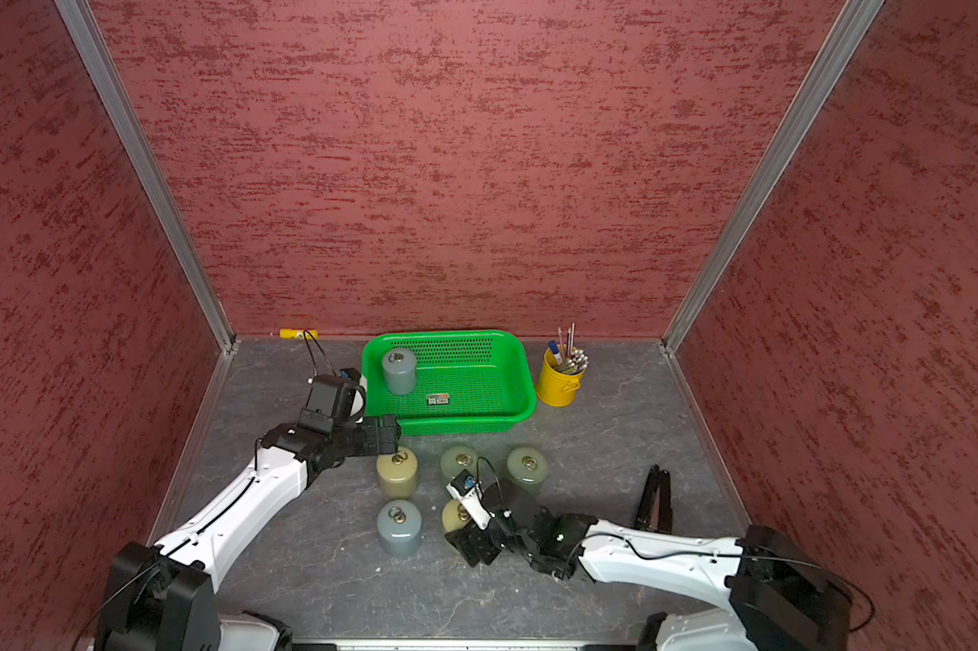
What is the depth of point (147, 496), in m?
0.929
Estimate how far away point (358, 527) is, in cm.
91.0
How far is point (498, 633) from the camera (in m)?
0.795
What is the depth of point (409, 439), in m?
1.043
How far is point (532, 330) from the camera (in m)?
1.256
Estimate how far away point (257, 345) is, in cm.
123.1
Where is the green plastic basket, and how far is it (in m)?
(469, 382), 1.144 m
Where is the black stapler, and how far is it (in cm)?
(655, 514), 91.5 cm
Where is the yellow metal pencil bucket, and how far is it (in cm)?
(557, 388), 104.8 cm
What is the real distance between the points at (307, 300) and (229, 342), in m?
0.265
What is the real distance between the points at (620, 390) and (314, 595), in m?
0.816
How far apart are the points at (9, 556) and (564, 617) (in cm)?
83.9
